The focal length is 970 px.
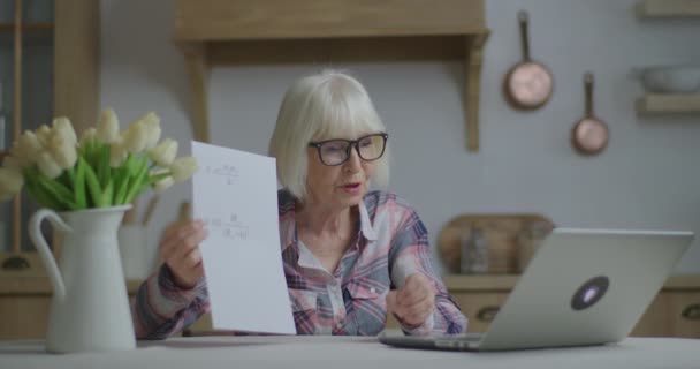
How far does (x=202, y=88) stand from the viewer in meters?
3.35

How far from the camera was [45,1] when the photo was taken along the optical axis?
333 centimetres

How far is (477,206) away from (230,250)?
7.38ft

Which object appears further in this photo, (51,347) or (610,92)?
(610,92)

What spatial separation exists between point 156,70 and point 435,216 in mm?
1118

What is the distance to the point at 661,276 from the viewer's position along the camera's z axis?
1.21m

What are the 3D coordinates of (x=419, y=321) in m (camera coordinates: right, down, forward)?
(0.10, 0.20, 1.45)

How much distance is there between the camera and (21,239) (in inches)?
129

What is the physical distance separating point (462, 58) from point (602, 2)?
1.75 feet

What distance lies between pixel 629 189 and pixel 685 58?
0.50m

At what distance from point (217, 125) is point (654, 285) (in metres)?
2.41

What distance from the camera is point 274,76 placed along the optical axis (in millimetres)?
3436

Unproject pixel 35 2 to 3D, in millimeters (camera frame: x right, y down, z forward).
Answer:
(-1081, -622, 3340)

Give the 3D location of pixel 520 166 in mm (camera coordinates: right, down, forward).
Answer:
(597, -62, 3398)

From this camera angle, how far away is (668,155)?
3.39m

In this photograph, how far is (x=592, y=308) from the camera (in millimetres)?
1159

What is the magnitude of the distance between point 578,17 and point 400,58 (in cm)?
64

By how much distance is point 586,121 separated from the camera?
132 inches

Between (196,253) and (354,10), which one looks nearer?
(196,253)

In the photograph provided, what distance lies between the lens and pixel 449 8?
3.08 meters
